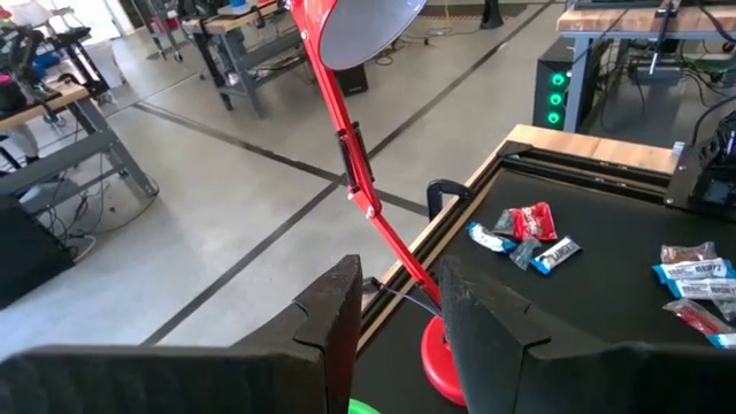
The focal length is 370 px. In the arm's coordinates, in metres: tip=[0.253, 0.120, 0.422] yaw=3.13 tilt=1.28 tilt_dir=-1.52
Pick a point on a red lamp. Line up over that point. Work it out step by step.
Red lamp: at (349, 28)
Where the gripper would land: below the picture
Error right in the picture ≈ -0.024 m
Error up in the picture ≈ 0.253 m
Picture right, in the arm's axes = (cos(yaw), sin(yaw)) = (cos(3.13), sin(3.13)) = (-1.000, 0.012)
Picture up, in the arm's axes = (-sin(yaw), cos(yaw)) = (-0.012, -1.000)
Move = error right × picture right + error up × picture up = -0.024 × (-1.000, 0.012) + 0.253 × (-0.012, -1.000) = (0.021, -0.253) m
Goal = tip + move = (0.253, 0.120) + (0.021, -0.253) = (0.274, -0.133) m
Distance to move = √(0.021² + (-0.253)²) = 0.254 m
Already lined up (within 0.02 m)? 0.254 ≥ 0.02, so no
